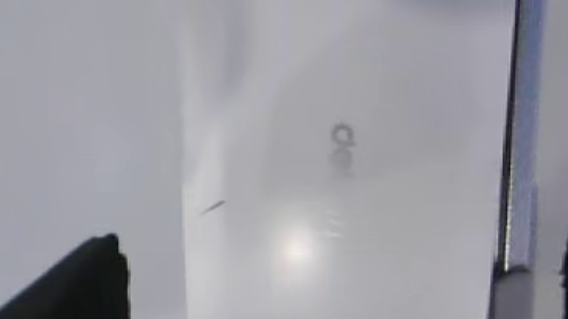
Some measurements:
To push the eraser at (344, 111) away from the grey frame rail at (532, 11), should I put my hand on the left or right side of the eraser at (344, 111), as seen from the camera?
Right

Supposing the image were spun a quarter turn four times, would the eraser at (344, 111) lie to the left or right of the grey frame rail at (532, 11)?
Left

